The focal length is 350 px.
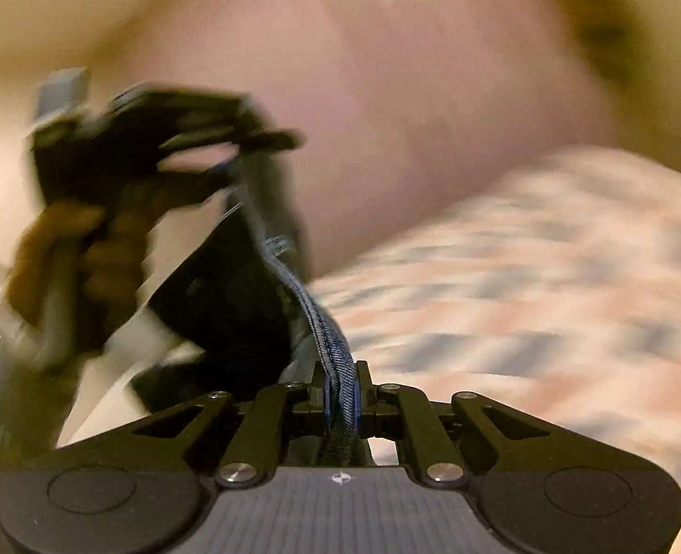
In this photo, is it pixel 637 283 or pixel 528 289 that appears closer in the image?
pixel 637 283

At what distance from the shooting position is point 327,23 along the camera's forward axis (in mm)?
1426

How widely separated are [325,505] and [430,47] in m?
1.931

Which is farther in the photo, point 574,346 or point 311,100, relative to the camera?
point 311,100

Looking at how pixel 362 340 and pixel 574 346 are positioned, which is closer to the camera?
pixel 574 346

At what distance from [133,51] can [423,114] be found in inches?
65.96

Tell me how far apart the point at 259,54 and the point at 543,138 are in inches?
62.84

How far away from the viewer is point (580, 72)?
53.83 inches

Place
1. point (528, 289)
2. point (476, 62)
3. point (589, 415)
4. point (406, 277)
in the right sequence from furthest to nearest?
point (476, 62) > point (406, 277) > point (528, 289) > point (589, 415)

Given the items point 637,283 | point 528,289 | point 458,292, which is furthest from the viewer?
point 458,292

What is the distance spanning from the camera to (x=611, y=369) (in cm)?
40.2

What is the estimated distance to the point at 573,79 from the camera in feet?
4.598

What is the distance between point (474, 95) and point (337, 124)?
0.750m

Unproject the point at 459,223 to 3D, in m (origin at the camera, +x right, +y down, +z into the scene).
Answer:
(0.409, -0.189, 1.148)

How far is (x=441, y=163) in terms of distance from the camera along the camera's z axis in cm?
175.5

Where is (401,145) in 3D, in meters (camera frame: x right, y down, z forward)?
(0.319, -0.695, 1.733)

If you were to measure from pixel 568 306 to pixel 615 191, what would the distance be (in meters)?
0.452

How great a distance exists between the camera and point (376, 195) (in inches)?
73.34

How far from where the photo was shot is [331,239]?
1982mm

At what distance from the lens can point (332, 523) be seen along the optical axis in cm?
4.4

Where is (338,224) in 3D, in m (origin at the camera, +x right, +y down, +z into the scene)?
(-0.012, -0.292, 1.944)

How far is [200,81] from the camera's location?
1.556 metres

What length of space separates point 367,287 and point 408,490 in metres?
1.087
